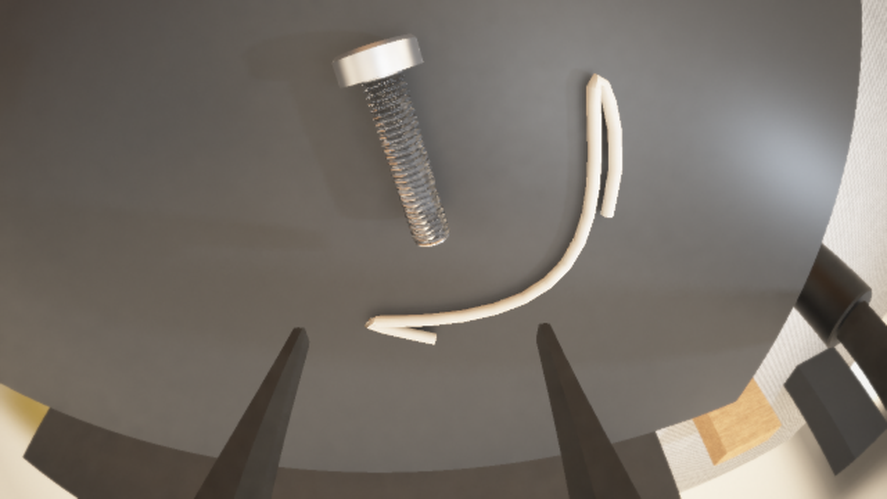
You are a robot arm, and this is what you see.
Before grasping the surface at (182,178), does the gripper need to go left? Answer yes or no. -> Yes
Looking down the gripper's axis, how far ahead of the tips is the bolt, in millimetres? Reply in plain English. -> To be level with the bolt, the gripper must still advance 31 mm.
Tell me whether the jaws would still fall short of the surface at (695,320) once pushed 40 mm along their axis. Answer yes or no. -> Yes
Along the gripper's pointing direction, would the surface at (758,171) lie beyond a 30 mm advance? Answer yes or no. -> Yes
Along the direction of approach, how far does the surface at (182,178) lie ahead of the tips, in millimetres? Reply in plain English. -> Counting only the direction the gripper points, the surface at (182,178) is ahead of the jaw tips by 51 mm.
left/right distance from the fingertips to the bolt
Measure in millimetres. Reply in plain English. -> Compared with the fingertips, the bolt sits off to the side by 7 mm left.
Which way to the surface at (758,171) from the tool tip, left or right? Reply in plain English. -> To line up with the surface at (758,171), the gripper must shift right.
